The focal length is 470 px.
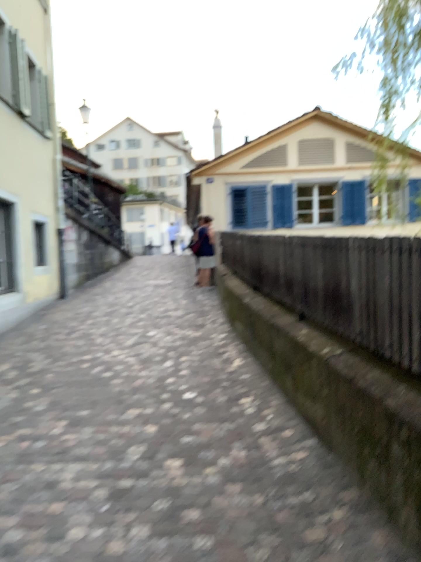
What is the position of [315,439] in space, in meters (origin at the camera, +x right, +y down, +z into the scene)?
(0.66, 1.02, 2.94)

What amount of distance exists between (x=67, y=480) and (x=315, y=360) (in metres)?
1.60

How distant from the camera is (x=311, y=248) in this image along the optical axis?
330 cm

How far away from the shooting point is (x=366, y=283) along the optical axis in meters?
2.43

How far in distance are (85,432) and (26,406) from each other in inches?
28.9

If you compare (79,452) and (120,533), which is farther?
(79,452)

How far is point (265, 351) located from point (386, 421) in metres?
2.39

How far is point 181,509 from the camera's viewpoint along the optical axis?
7.62 feet

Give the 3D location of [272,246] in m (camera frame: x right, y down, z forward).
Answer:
(0.58, -0.27, 4.39)

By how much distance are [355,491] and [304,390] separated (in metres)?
0.90

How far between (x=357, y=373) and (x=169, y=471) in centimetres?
119

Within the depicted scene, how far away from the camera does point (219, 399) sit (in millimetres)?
3738

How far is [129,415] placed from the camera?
3457 millimetres

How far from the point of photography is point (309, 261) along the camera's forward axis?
3.38 metres

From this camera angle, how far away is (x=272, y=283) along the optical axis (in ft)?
15.1

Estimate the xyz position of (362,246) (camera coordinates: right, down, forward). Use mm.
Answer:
(799, -152, 2473)

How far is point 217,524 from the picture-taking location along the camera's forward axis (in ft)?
7.23

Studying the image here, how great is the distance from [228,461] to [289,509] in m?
0.56

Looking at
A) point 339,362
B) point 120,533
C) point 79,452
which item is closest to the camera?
point 120,533

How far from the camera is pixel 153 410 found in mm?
3541

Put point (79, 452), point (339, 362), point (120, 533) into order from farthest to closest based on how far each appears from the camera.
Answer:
point (79, 452)
point (339, 362)
point (120, 533)
